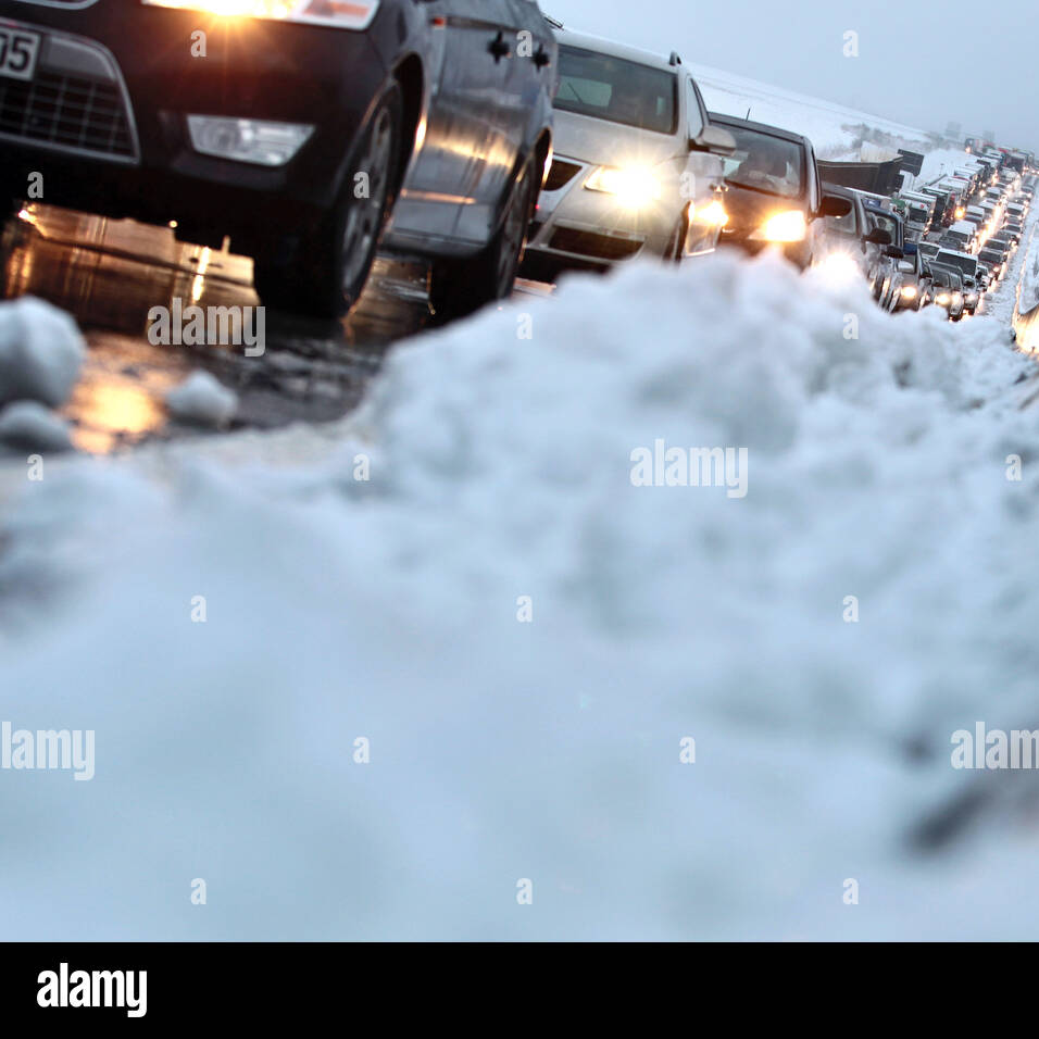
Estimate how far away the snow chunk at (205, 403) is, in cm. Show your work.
Opposite edges: (164, 400), (237, 400)
Real size ≈ 19.3 cm
Size in pixels = 237 - 164 = 73 px
Focal length ≈ 1660 px
Depth = focal length × real size / size in pixels = 1660 × 19.3 / 73 = 438.9 cm
